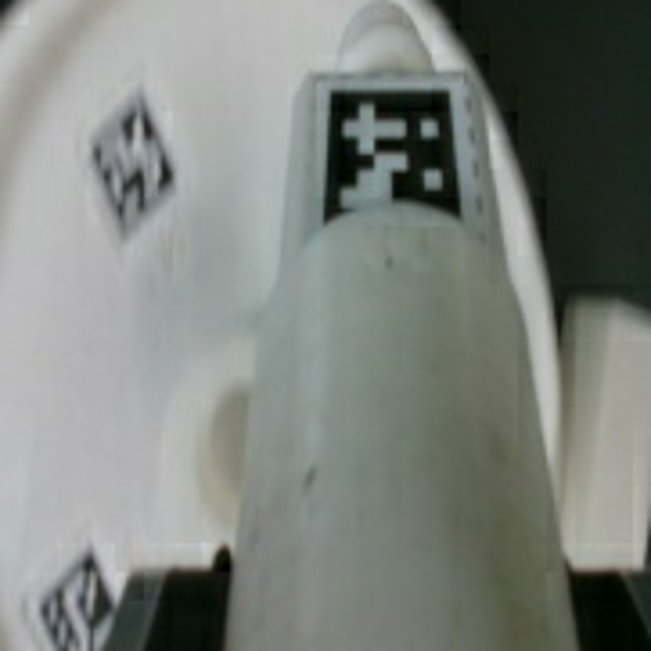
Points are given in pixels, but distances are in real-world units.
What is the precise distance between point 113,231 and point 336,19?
83mm

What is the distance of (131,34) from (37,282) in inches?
2.10

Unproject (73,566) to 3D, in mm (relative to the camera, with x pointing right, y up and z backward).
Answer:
(-79, -43, -185)

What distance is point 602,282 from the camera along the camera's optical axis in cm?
20.0

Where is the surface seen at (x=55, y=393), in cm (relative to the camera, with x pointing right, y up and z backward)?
(-8.5, -1.2, -18.4)

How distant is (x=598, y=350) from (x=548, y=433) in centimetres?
2.2

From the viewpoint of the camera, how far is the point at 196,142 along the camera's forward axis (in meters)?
0.19

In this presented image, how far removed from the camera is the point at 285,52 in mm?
191

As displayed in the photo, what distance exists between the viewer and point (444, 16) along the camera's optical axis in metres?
0.20

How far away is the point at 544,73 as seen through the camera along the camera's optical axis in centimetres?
20.0

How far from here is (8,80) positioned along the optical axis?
6.95 inches

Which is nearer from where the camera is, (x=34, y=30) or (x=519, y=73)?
(x=34, y=30)

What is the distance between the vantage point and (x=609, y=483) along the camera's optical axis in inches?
6.77

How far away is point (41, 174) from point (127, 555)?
0.240 ft

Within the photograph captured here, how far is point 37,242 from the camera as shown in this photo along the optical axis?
0.604 feet

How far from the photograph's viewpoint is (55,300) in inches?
7.27

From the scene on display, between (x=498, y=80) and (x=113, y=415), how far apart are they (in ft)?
0.48

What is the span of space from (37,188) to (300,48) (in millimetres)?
87

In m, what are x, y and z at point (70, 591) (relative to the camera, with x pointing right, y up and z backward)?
(-0.080, -0.047, -0.184)
